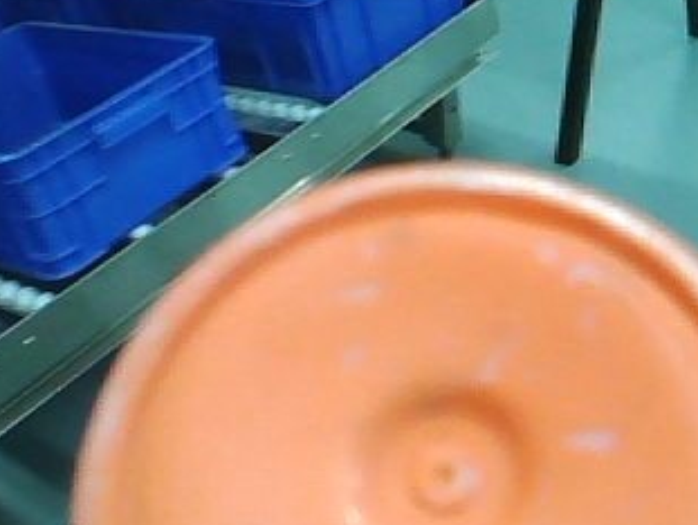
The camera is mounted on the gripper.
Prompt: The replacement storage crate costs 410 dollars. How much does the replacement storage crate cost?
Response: The replacement storage crate costs 410 dollars.

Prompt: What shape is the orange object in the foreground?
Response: Round, like a disc

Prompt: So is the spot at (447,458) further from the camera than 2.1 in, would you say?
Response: yes

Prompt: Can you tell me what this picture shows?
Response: A large round orange object fills the foreground, with blue plastic bins on a metal-railed roller track and a greenish floor behind it.

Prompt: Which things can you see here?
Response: Orange round object, blue plastic bins, metal rail with rollers, dark leg, greenish floor

